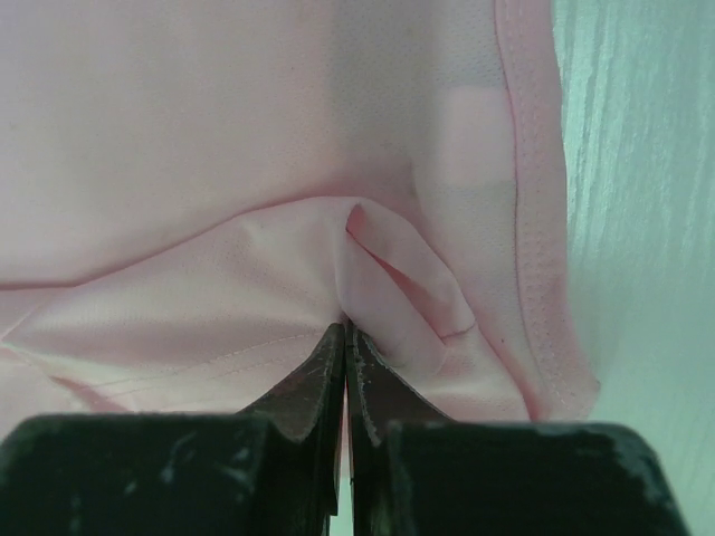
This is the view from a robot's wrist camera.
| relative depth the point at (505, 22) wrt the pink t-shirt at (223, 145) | -27 mm |
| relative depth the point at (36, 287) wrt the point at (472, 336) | 30 mm |
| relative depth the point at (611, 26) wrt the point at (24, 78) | -30 mm |
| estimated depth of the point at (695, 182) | 115 mm |
